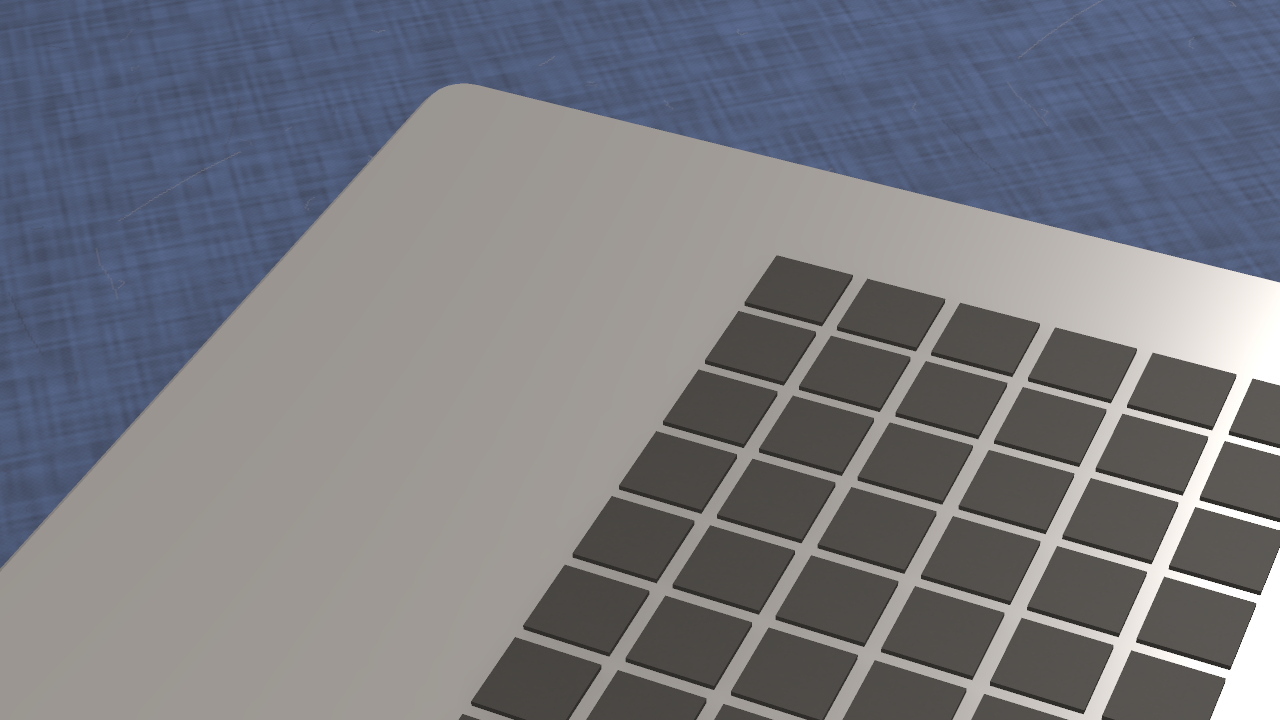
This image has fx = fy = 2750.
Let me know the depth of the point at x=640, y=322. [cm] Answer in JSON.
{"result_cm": 52.5}

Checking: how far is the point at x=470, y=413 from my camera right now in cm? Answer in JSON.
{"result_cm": 50.6}

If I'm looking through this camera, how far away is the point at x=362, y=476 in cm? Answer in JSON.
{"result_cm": 49.3}

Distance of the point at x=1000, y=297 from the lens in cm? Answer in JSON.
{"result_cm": 52.9}

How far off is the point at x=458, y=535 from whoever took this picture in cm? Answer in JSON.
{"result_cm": 48.1}

